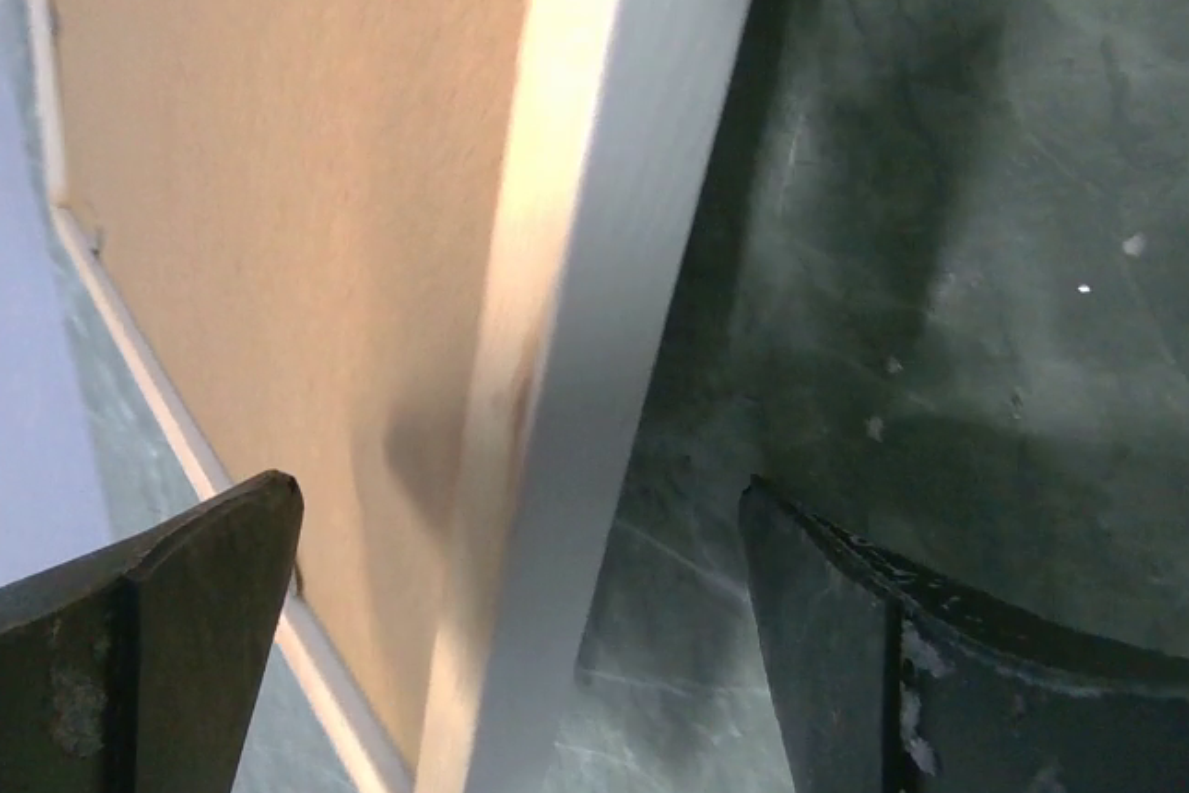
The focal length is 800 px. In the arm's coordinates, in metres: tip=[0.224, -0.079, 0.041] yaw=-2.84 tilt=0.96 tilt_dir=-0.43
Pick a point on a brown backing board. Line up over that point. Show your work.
Brown backing board: at (288, 67)
Spot straight below the gripper: (640, 435)
Error right in the picture: about -0.087 m
Error up in the picture: about 0.077 m
Picture right, in the arm's axes = (cos(yaw), sin(yaw)) = (cos(-2.84), sin(-2.84)) = (-0.955, -0.297)
Picture up, in the arm's axes = (-sin(yaw), cos(yaw)) = (0.297, -0.955)
Move = error right * picture right + error up * picture up = -0.087 * (-0.955, -0.297) + 0.077 * (0.297, -0.955) = (0.106, -0.048) m
Goal = tip + move = (0.224, -0.079) + (0.106, -0.048) = (0.330, -0.127) m
Distance to move = sqrt(0.106^2 + (-0.048)^2) = 0.116 m
Lined up already (within 0.02 m)? 0.116 >= 0.02, so no
